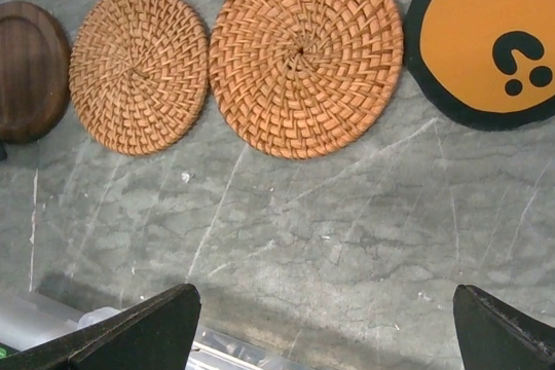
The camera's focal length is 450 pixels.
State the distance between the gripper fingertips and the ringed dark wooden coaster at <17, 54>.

11.1 in

